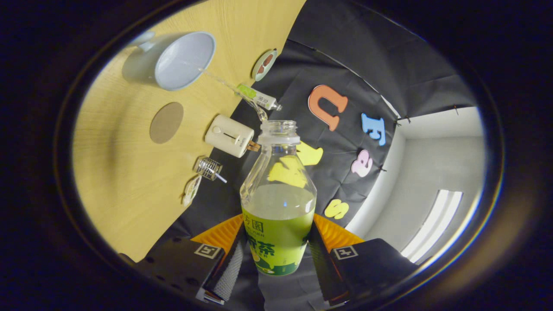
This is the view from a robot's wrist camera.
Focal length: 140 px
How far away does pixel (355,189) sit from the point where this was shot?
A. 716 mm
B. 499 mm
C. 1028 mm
C
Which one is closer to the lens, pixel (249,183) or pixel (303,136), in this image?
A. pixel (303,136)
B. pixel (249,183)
B
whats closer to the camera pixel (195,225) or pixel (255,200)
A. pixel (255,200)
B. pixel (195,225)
A
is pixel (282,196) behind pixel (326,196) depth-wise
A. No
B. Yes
A
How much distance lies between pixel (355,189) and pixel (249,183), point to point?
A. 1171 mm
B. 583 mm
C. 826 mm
A
